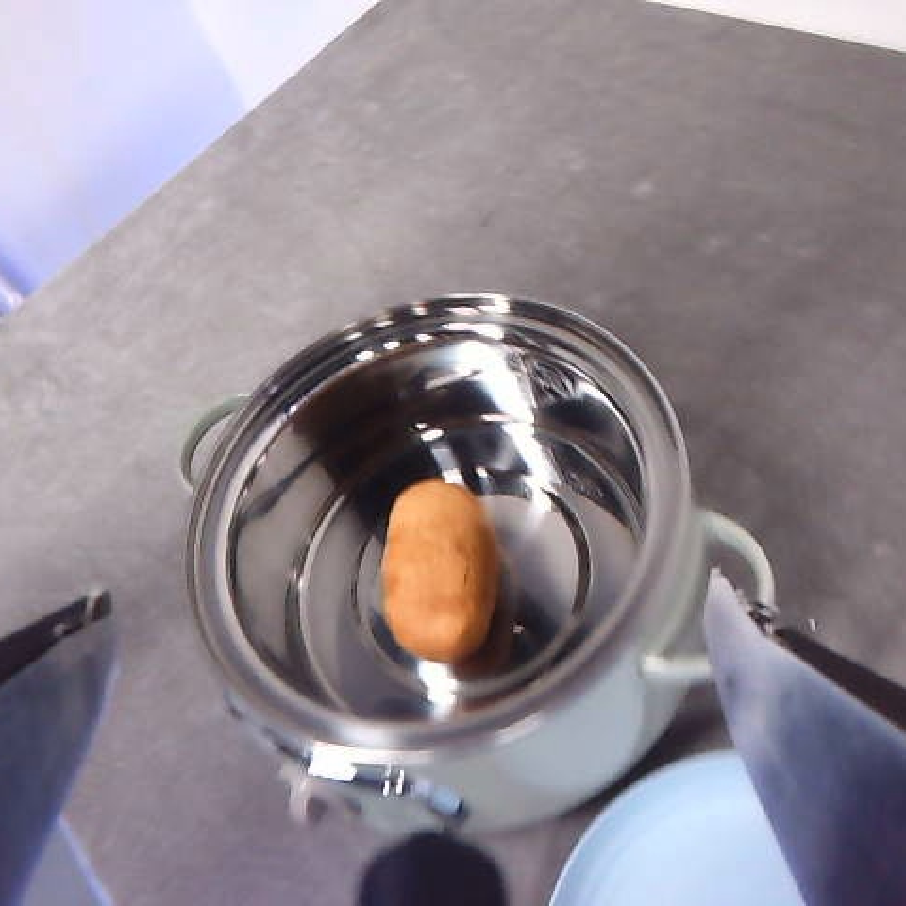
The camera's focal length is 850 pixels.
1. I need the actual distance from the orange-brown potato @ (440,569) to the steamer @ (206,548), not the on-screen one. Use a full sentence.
The distance of the orange-brown potato @ (440,569) from the steamer @ (206,548) is about 0.114 m.
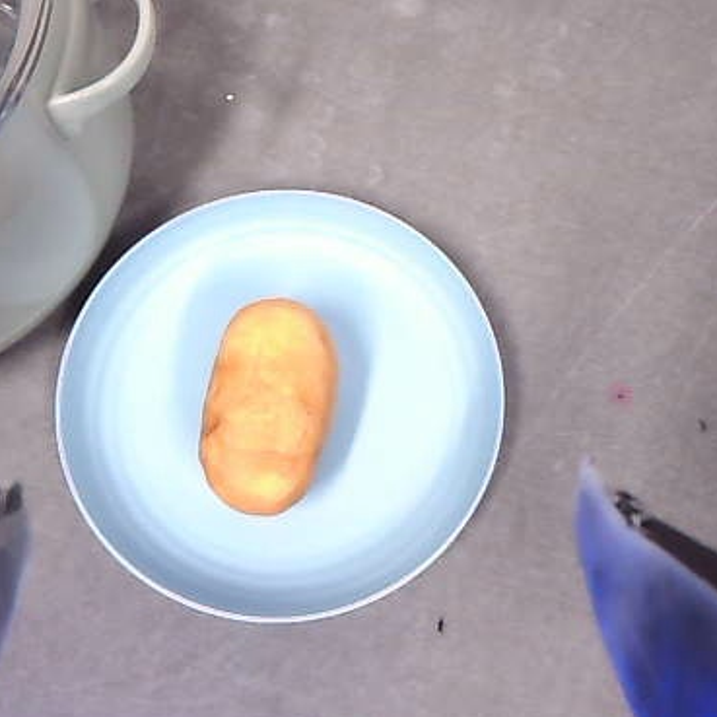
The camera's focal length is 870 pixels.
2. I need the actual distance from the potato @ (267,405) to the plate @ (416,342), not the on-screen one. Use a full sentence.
The distance of the potato @ (267,405) from the plate @ (416,342) is about 0.095 m.
